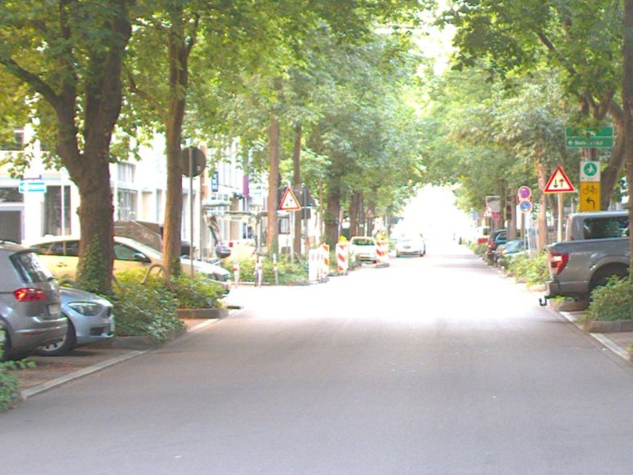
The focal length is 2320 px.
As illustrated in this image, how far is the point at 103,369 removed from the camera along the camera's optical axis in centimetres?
2806

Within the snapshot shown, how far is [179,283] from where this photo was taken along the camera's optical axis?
3818cm

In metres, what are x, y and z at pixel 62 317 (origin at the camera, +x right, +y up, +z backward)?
(-3.14, -0.99, -29.02)

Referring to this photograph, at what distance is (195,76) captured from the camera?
1794 inches

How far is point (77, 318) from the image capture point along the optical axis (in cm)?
2964

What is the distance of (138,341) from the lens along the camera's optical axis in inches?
1325

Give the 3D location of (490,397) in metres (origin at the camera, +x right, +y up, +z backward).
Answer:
(1.68, -1.53, -22.45)

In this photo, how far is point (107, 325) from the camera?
31653mm

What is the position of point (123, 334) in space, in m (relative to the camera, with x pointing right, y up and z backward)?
(-2.64, -1.31, -31.86)

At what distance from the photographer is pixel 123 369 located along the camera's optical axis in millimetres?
28562

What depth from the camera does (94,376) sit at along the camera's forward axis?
87.7 ft

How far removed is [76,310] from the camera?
29.6 meters
